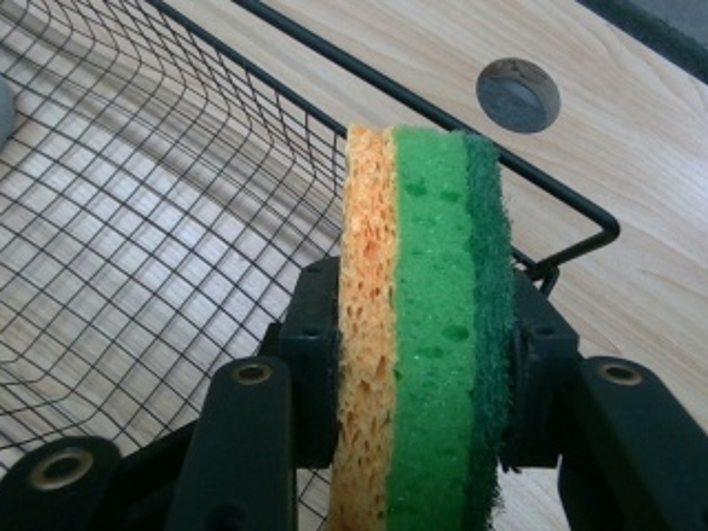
(1) How far does pixel (x=518, y=501) lie from the point of view of this shot, in cm? Round it. Number only.
Solution: 21
(2) What depth does the camera see pixel (x=36, y=67) at, in cm? Round it. Number only.
Solution: 24
(3) Relative to the camera, is pixel (x=622, y=96) nearer than pixel (x=357, y=459)? True or false?
Solution: false
(4) From this vantage point, how far off is pixel (x=339, y=394), in cm? Round it. Number only.
Solution: 8
(5) is pixel (x=43, y=182) behind pixel (x=525, y=67) depth-wise
True or false?
Solution: false
(6) Could you work out the distance between pixel (x=339, y=394) and pixel (x=36, y=67), in cm? Round it. Number only.
Solution: 25
